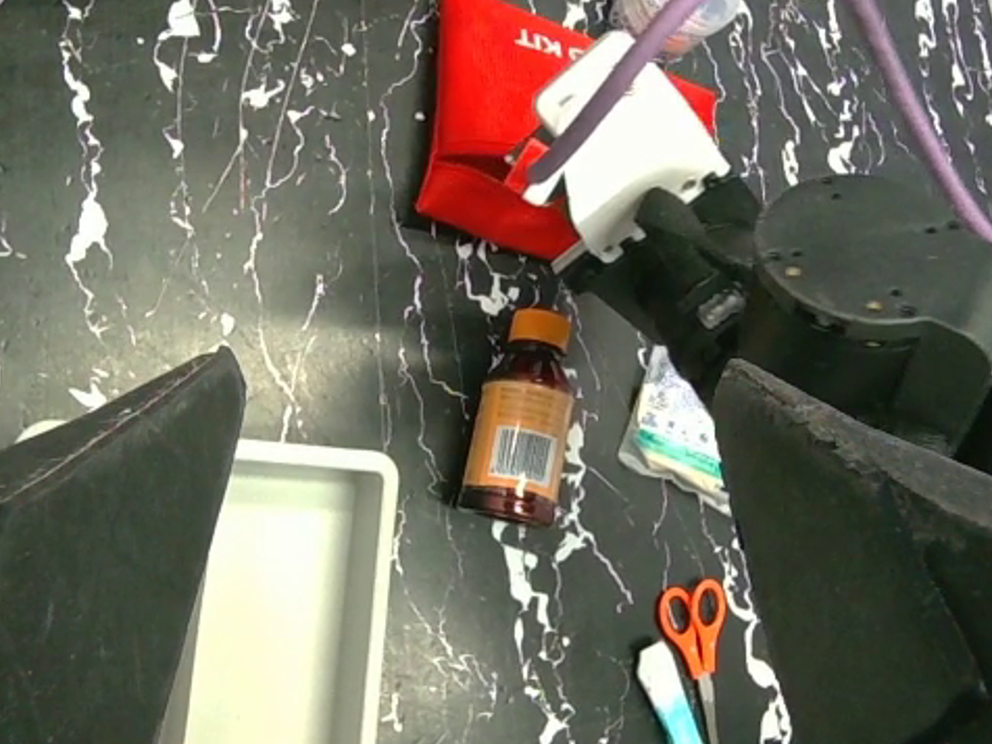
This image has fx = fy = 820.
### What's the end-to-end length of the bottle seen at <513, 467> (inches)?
3.9 inches

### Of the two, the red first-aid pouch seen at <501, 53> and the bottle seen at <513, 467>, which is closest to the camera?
the bottle

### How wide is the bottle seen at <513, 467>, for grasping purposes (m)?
0.041 meters

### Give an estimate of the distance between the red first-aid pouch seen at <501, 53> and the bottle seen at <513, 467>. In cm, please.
20.9 centimeters

